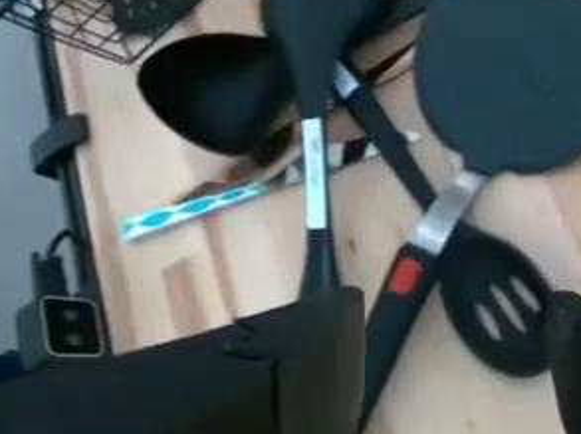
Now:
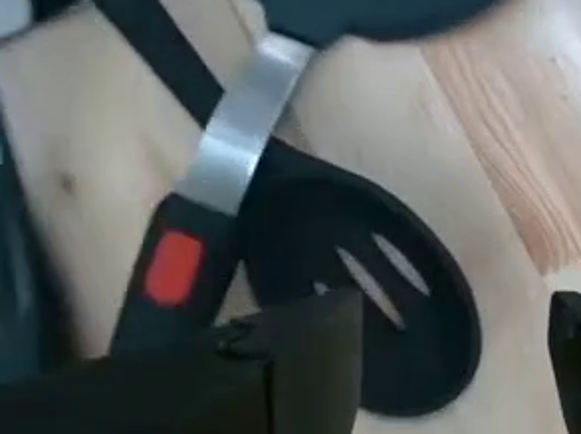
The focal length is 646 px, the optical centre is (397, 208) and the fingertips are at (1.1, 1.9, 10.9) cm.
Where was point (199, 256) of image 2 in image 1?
[418, 271]
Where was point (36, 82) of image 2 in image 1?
[343, 192]
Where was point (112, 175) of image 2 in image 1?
[374, 242]
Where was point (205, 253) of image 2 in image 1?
[421, 270]
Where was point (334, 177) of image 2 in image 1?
[490, 240]
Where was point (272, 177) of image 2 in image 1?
[459, 238]
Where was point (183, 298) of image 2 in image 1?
[408, 292]
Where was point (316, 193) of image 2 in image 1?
[481, 250]
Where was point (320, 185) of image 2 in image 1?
[483, 244]
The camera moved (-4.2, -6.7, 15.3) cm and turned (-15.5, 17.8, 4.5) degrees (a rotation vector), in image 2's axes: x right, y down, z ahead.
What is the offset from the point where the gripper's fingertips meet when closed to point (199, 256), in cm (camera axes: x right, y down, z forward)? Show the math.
Match in image 1: (418, 271)
Lens distortion: small
With the camera's turn undone = (418, 271) rotated by (15.5, -17.8, -4.5) degrees = (209, 99)
Shift in y = 99 - 256 = -157 px
Pixels from centre = 99 - 208 = -109 px
Depth = (focal length * move down - pixels from centre * move ahead) / shift = (646 * (-6.7) - (-109) * 15.3) / (-157) = (-4328.2 - (-1667.7)) / (-157) = -2660.5 / (-157) = 16.9 cm
Right of the camera = (x - centre x) * depth / focal length = (199 - 397) * 16.9 / 646 = -5.2 cm
Down from the camera = (y - centre y) * depth / focal length = (256 - 208) * 16.9 / 646 = 1.3 cm
From the fingertips = (right, down, depth) - fingertips = (-5.2, 1.3, 16.9) - (1.1, 1.9, 10.9) = (-6.3, -0.6, 6.0) cm
Would closing now pinch that exact spot? no
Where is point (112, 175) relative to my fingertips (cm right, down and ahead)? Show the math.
Match in image 1: (374, 242)
Lens distortion: small
With the camera's turn undone = (374, 242) rotated by (15.5, -17.8, -4.5) degrees = (156, 71)
Shift in y = 71 - 175 = -104 px
Pixels from centre = 71 - 208 = -137 px
Depth = (focal length * move down - pixels from centre * move ahead) / shift = (646 * (-6.7) - (-137) * 15.3) / (-104) = (-4328.2 - (-2096.1)) / (-104) = -2232.1 / (-104) = 21.5 cm
Right of the camera = (x - centre x) * depth / focal length = (112 - 397) * 21.5 / 646 = -9.5 cm
Down from the camera = (y - centre y) * depth / focal length = (175 - 208) * 21.5 / 646 = -1.1 cm
From the fingertips = (right, down, depth) - fingertips = (-9.5, -1.1, 21.5) - (1.1, 1.9, 10.9) = (-10.6, -3.0, 10.6) cm
Would closing now pinch that exact spot? no
